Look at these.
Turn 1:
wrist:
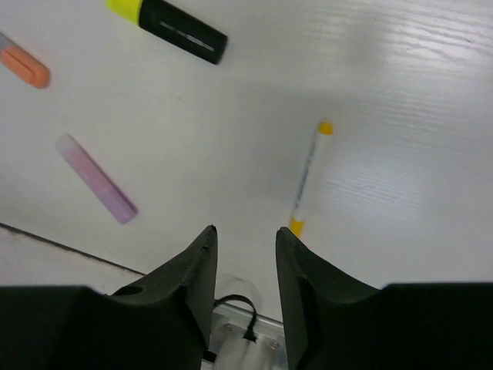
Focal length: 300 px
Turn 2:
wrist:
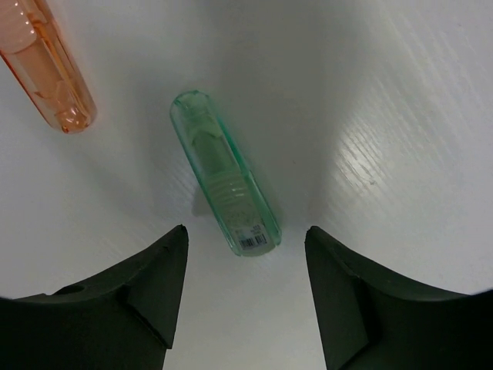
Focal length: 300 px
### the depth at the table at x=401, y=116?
0.129m.

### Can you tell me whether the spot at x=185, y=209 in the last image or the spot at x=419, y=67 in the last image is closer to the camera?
The spot at x=419, y=67 in the last image.

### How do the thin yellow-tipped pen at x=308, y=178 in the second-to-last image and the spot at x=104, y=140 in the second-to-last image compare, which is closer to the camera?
The thin yellow-tipped pen at x=308, y=178 in the second-to-last image.

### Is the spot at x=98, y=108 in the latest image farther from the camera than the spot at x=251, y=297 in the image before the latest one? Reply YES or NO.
NO.

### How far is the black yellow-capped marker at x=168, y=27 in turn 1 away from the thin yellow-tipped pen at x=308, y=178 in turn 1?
0.169m.

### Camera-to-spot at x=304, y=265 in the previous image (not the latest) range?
0.095m.

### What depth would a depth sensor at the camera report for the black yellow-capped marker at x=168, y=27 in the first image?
0.237m.

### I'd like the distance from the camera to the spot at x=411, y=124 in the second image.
0.130m.

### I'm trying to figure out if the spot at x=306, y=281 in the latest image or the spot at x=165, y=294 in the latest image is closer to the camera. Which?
The spot at x=165, y=294 in the latest image.

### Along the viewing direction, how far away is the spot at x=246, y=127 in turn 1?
0.267m.

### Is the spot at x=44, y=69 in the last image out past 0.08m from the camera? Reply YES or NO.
YES.

